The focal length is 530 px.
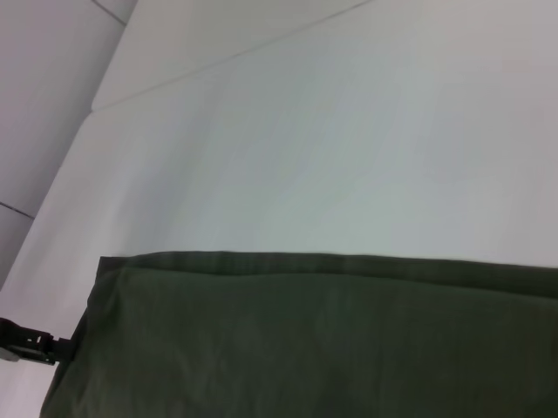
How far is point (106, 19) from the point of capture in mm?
1026

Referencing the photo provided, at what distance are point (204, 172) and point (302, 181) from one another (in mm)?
159

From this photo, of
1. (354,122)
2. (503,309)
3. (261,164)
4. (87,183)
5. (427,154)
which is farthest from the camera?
(87,183)

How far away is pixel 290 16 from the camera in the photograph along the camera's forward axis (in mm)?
584

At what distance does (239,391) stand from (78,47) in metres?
0.84

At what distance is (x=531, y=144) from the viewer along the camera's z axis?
0.31 m

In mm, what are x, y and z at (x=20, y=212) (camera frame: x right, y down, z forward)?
(-461, 3, 933)

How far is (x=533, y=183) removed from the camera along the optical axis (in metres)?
0.30

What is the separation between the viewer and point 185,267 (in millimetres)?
468

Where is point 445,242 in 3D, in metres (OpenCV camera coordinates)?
(0.097, 0.019, 0.319)

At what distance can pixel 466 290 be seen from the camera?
286 millimetres

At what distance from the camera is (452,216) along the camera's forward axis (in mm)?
323

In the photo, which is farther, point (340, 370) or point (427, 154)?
point (427, 154)

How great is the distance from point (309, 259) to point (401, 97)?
144 millimetres

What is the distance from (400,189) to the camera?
362mm

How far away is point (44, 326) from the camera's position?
667mm

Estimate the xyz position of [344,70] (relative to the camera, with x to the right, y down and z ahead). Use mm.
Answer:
(54, -125, 469)

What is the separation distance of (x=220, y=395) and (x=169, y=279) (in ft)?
0.43

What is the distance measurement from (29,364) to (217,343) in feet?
1.24

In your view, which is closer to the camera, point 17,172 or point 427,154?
point 427,154

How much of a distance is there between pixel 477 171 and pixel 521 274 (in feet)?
0.25

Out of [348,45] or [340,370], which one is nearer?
[340,370]

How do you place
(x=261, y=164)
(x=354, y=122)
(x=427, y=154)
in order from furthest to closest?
1. (x=261, y=164)
2. (x=354, y=122)
3. (x=427, y=154)
